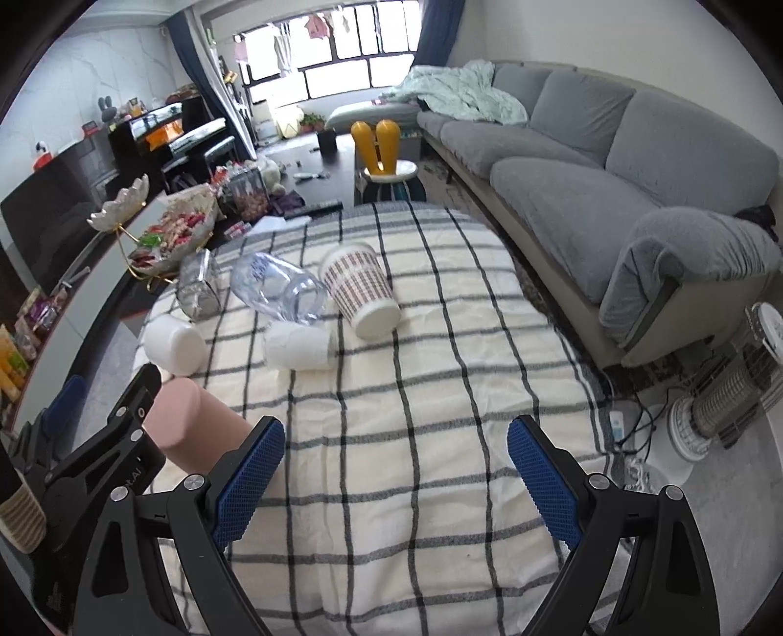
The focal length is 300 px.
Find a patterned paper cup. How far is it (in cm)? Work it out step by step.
Position in the image: (352, 274)
Endpoints: (335, 246), (390, 332)
Size in the image = √((390 − 335)² + (332 − 246)²) = 102 px
Physical size ≈ 11.2 cm
Distance from the camera = focal length × physical size ÷ size in the image = 300 × 11.2 ÷ 102 = 32.9 cm
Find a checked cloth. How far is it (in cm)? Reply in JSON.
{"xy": [395, 517], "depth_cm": 20.4}
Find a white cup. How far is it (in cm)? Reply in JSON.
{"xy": [175, 345], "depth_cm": 27.6}
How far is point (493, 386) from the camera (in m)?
0.27
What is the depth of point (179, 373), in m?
0.29
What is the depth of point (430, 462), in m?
0.23
